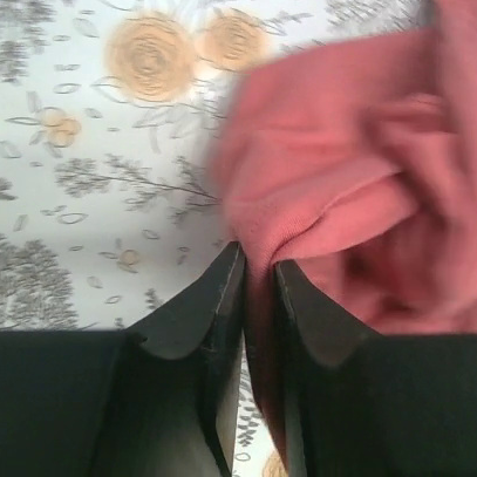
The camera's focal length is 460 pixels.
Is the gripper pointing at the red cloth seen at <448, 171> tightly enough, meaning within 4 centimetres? no
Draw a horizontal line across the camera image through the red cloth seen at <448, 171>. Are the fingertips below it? Yes.
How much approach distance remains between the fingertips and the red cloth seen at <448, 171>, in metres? Around 0.065 metres to go.
